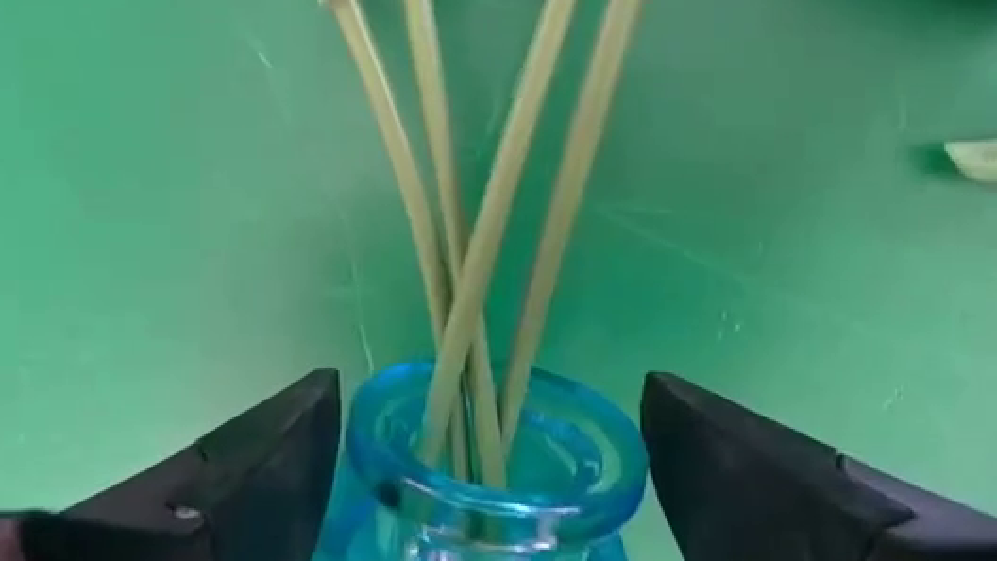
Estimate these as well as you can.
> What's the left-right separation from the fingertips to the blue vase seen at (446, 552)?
0.5 centimetres left
